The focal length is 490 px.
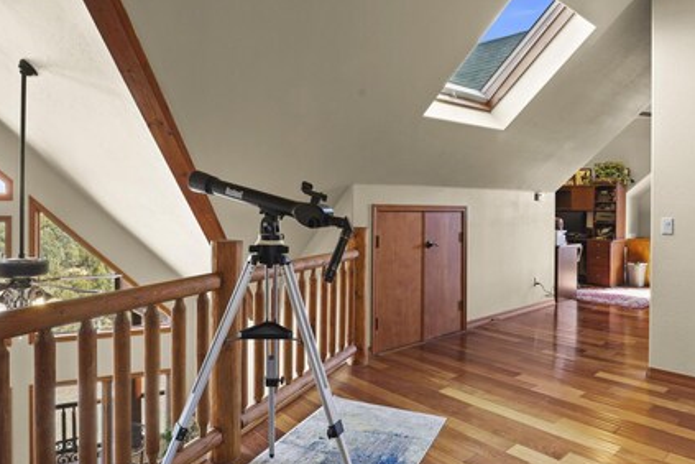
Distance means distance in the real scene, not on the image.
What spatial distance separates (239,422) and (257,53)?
1669mm

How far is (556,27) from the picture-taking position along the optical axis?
336 cm

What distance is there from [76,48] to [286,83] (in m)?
1.05

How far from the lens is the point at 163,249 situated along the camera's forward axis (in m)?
4.78

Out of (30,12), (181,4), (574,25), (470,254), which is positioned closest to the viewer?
(181,4)

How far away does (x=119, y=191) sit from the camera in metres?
4.02

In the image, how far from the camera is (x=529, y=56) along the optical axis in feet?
11.6

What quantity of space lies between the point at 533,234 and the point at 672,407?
2723 millimetres

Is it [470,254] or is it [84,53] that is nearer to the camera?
[84,53]

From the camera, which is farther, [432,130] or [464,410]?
[432,130]

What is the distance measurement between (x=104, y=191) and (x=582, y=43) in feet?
13.0

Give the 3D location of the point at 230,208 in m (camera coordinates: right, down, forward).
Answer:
(-0.79, -0.17, 3.42)

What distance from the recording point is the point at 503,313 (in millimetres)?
4790

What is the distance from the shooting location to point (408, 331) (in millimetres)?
3912

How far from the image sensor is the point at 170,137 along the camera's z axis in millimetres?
2659

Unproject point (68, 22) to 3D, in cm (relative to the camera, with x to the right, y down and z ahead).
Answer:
(-131, -99, 235)

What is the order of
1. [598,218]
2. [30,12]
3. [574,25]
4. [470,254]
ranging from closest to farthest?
[30,12], [574,25], [470,254], [598,218]

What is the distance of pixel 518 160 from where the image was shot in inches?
171

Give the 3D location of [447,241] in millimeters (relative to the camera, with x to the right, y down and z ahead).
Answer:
(881, 72, 4189)

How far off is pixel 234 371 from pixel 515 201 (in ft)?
12.0

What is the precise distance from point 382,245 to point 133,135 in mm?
1822

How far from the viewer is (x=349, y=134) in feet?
10.0

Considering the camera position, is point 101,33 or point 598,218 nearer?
point 101,33
